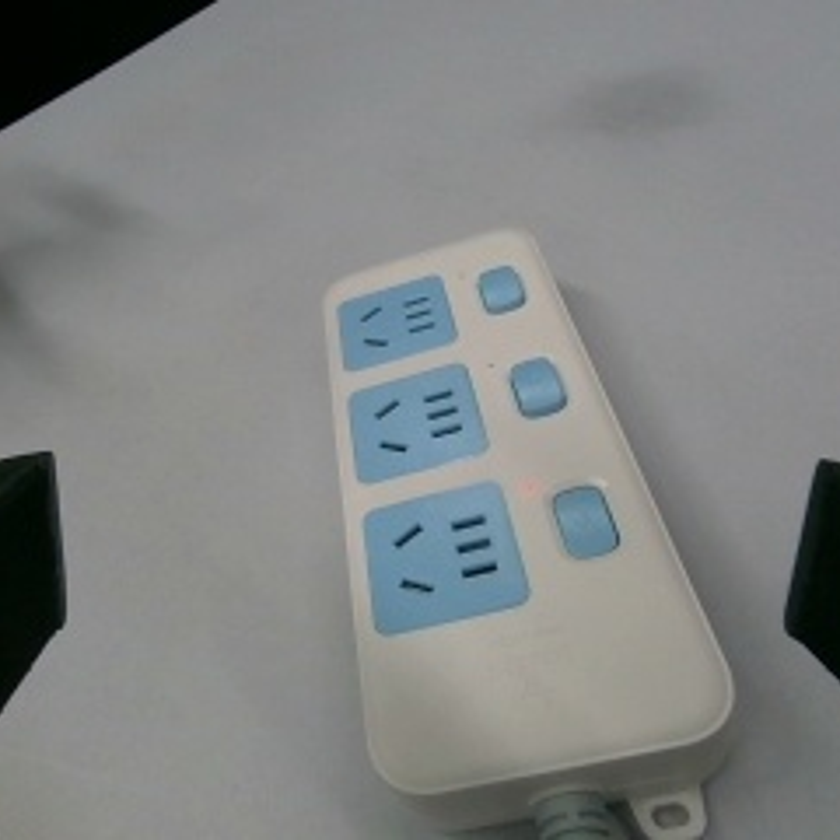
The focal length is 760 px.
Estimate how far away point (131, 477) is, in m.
0.268
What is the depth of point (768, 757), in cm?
15.3
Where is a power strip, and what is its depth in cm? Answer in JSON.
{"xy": [551, 680], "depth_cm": 14.7}
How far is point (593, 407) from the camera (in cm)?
18.7
